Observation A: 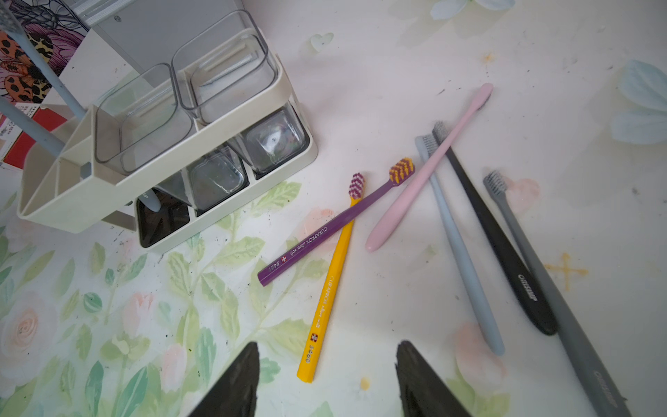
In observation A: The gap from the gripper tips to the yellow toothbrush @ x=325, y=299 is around 11.3cm.
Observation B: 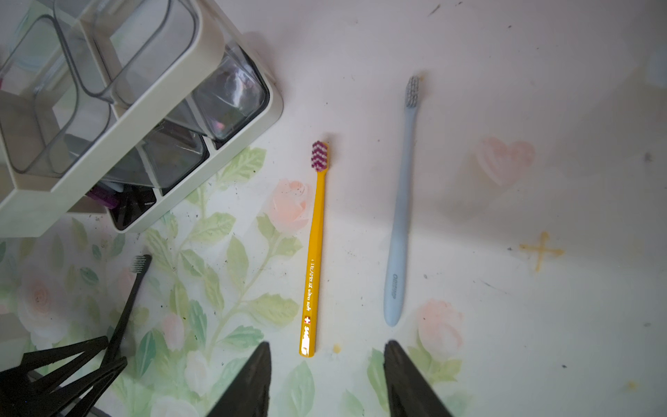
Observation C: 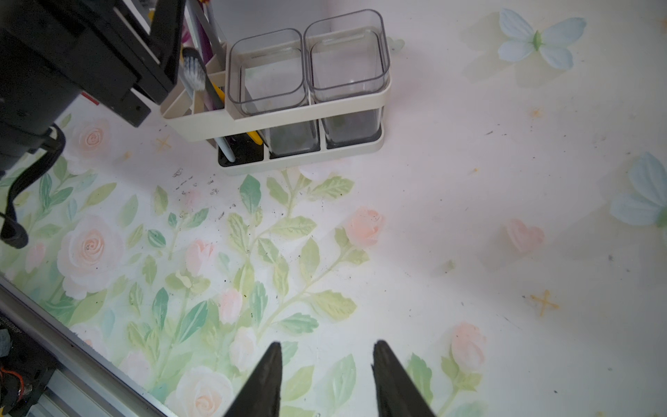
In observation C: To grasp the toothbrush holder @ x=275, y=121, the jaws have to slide left.
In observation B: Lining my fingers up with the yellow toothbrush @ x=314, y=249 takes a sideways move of 1.4cm left.
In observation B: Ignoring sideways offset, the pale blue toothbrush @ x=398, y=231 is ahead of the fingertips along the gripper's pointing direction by 10.6cm.
